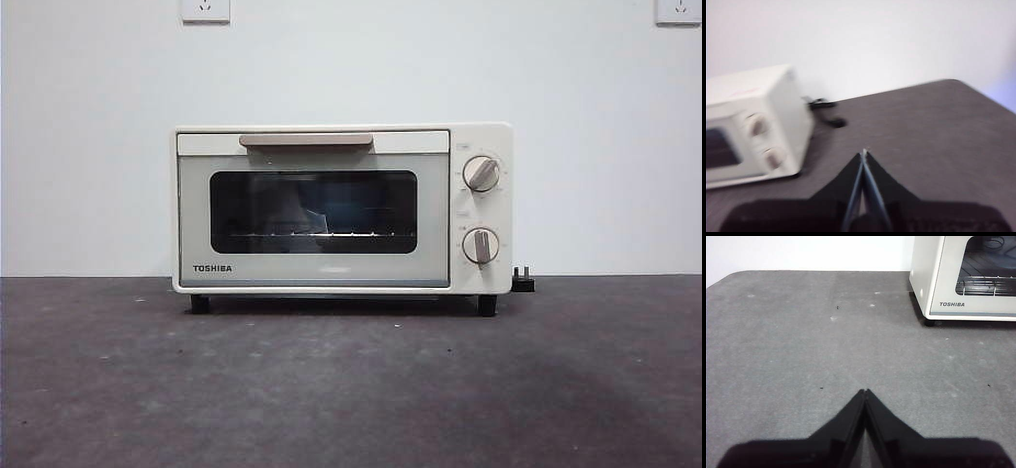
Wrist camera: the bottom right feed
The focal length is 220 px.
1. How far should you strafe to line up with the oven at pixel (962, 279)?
About 0.153 m right, I think.
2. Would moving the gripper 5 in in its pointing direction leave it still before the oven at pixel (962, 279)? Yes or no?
yes
